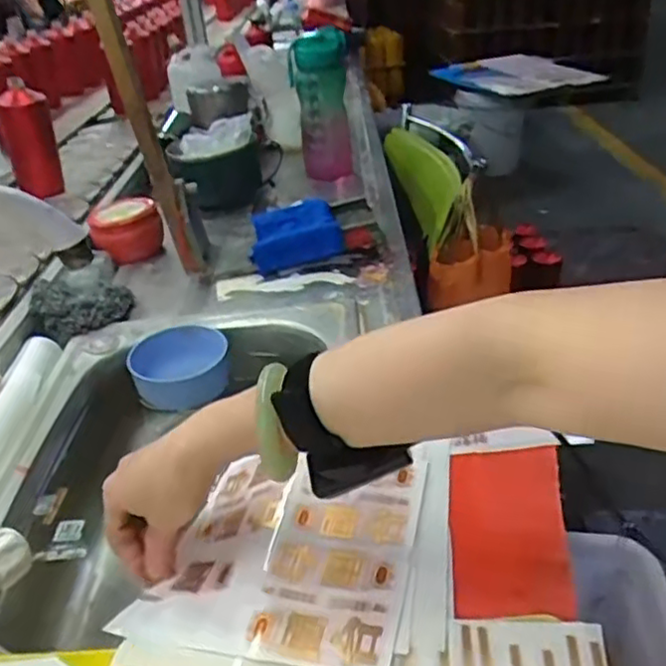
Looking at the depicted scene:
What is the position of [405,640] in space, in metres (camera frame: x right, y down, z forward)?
(0.044, 0.189, 0.409)

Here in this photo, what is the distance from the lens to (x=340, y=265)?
92.9 centimetres

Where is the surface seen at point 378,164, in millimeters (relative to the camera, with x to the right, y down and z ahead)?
(87, -325, 1285)

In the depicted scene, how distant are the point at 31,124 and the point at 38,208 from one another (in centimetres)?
81.7

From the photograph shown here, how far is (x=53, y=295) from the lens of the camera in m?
0.810

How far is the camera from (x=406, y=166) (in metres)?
1.264

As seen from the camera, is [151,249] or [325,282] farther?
[151,249]

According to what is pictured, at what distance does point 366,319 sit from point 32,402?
0.378 meters

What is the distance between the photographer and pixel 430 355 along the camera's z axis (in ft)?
1.136

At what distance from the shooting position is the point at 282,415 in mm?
400

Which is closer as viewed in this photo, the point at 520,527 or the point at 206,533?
the point at 520,527

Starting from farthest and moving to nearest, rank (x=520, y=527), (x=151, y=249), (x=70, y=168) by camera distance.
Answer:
(x=70, y=168), (x=151, y=249), (x=520, y=527)

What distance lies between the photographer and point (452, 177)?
1106 mm

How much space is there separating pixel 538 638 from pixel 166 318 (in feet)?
1.937

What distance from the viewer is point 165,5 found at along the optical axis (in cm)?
221.0

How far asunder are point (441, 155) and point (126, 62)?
0.628 metres

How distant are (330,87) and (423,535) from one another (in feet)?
2.937

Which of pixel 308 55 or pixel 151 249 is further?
pixel 308 55

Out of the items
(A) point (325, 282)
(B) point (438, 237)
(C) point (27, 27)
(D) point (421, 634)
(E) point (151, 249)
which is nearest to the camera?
(D) point (421, 634)

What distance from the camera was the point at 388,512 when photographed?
513 mm

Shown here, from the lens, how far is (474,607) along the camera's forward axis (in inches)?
16.80

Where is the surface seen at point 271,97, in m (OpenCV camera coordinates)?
(-0.137, -0.525, 1.486)

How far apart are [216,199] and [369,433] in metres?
0.883
